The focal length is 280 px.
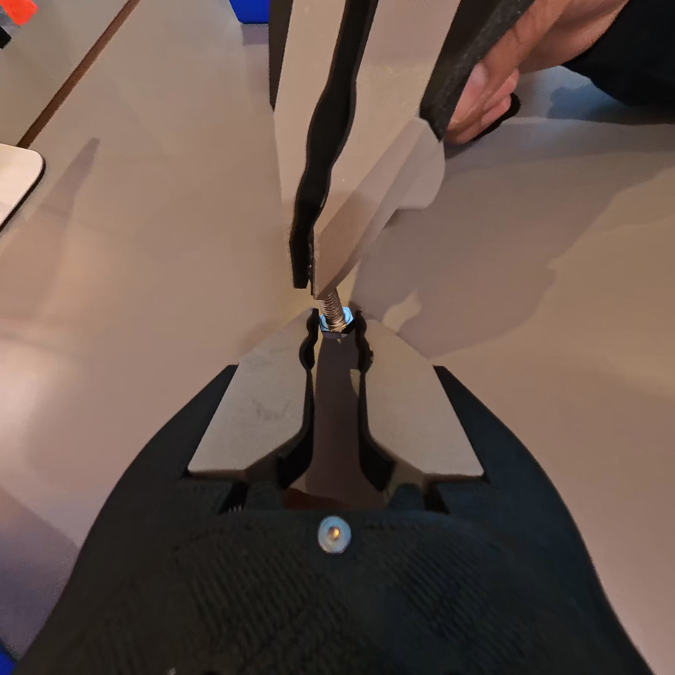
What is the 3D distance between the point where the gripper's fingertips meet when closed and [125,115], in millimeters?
304

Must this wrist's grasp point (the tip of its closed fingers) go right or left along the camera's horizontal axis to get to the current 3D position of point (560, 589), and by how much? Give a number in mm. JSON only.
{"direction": "right", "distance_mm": 37}

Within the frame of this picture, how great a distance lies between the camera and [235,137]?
0.760 ft

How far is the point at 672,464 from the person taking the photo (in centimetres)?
12.1

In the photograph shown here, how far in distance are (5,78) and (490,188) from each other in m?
0.55

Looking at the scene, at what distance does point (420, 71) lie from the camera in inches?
2.89

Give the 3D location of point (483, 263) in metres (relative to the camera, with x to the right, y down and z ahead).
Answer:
(0.084, -0.042, 0.163)

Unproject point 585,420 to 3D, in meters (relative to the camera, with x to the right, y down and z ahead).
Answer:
(0.115, 0.039, 0.131)

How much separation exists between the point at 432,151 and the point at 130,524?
0.388 ft

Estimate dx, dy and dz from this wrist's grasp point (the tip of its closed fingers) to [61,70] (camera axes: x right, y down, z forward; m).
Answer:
(-0.307, -0.283, 0.163)

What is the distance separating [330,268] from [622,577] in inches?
6.61

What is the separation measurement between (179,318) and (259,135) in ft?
0.53

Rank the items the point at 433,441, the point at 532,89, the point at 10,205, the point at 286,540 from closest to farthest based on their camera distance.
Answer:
1. the point at 286,540
2. the point at 433,441
3. the point at 532,89
4. the point at 10,205

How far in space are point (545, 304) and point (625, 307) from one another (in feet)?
0.12

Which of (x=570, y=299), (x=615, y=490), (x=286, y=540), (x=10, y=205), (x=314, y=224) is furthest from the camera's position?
(x=10, y=205)

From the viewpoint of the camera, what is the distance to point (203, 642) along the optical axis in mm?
39

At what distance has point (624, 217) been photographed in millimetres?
156

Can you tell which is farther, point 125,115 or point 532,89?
point 125,115

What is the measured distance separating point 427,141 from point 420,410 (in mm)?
76

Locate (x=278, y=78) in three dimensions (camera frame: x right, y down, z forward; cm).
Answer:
(-2.1, -9.3, 10.2)

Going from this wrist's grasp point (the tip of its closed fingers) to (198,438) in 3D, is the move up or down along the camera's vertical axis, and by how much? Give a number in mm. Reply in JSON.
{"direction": "down", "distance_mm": 40}

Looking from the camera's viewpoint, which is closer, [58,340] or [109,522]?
[109,522]

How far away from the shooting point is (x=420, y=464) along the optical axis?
2.57 inches

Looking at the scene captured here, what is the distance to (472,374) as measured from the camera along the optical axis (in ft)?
0.48

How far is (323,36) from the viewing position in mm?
90

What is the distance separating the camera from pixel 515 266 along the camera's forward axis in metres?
0.16
